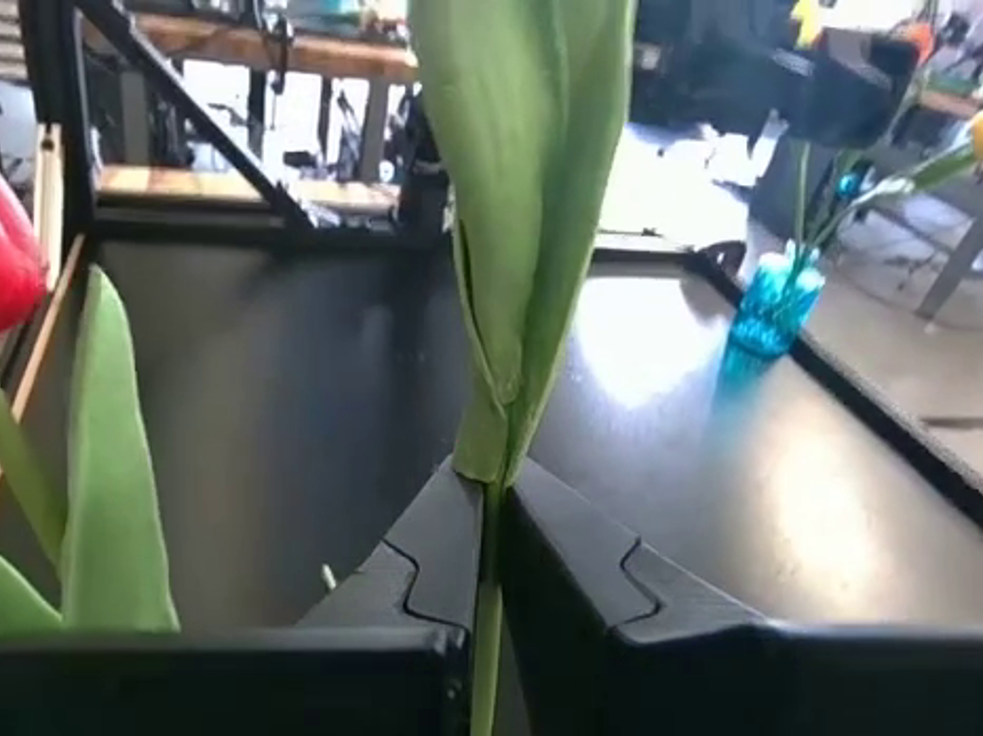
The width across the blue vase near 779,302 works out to 63mm.
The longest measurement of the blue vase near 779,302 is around 100mm.
